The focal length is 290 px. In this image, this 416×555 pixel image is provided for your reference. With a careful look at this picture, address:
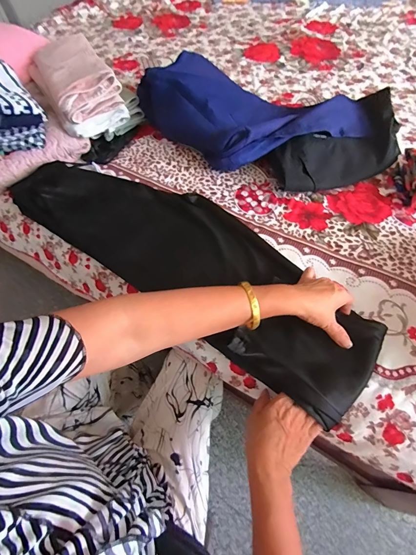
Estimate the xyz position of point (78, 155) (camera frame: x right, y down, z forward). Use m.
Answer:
(-0.296, -0.280, 0.672)

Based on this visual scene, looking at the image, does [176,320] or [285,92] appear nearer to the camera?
[176,320]

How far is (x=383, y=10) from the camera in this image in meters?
1.018

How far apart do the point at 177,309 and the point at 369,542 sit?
81.2cm

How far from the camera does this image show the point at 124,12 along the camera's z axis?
3.625 feet

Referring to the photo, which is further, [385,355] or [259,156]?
[259,156]

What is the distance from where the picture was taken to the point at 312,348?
42.2 cm

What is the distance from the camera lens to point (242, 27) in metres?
1.016

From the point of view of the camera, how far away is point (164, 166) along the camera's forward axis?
2.161ft

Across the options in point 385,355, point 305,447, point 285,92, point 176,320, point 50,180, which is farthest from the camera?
point 285,92

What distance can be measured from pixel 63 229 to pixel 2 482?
0.438 m

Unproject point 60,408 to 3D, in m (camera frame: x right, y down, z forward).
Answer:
(-0.258, 0.229, 0.512)

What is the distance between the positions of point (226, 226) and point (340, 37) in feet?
2.911

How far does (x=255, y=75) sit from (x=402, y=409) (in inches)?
35.32

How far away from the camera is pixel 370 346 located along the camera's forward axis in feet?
1.334

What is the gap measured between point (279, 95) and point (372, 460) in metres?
0.839

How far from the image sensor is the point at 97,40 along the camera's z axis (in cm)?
100.5

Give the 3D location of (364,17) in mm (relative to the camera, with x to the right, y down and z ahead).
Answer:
(535, -888, 1002)

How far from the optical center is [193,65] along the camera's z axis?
0.682 metres

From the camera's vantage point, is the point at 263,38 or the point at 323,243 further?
the point at 263,38

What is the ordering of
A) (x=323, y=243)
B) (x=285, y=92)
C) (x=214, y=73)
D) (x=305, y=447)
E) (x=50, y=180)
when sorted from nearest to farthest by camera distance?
(x=305, y=447)
(x=323, y=243)
(x=50, y=180)
(x=214, y=73)
(x=285, y=92)

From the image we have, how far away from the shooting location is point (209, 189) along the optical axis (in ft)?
2.030

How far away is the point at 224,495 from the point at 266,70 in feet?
3.856
